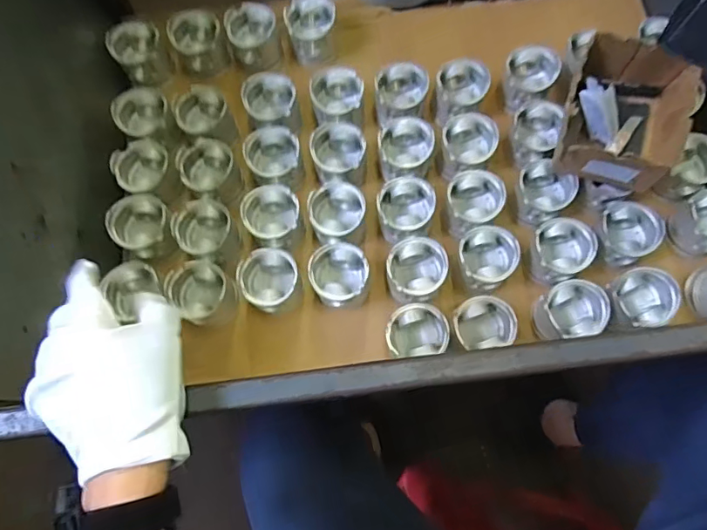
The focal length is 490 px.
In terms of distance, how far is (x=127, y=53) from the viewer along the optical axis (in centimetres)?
92.8

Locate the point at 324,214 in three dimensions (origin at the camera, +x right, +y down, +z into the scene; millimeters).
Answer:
(-48, -86, 847)

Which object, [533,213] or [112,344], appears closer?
[112,344]

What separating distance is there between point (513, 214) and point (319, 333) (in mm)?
392

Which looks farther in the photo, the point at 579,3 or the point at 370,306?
the point at 579,3

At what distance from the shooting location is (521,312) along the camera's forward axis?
824 mm

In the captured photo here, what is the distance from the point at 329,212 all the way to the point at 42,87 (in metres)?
0.46

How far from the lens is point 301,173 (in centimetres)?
88.8

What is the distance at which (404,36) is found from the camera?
100.0cm

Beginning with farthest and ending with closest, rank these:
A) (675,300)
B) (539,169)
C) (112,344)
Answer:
(539,169)
(675,300)
(112,344)

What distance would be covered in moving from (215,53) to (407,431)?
2.569 feet

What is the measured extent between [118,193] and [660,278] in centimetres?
89.5

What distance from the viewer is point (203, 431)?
943 millimetres

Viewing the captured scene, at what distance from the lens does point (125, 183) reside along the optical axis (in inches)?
33.01

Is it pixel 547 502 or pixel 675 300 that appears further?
pixel 547 502

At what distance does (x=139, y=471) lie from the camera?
0.30 metres

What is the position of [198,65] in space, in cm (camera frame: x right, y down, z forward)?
(-28.7, -36.9, 92.2)

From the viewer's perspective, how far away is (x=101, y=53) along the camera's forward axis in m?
0.88

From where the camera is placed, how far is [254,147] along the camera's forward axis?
0.86 meters

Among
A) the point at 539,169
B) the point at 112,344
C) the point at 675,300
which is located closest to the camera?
the point at 112,344

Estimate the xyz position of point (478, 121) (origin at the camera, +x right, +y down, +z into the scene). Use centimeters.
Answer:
(21.4, -24.5, 83.7)

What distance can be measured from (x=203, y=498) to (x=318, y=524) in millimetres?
554

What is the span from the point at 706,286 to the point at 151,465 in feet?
2.70
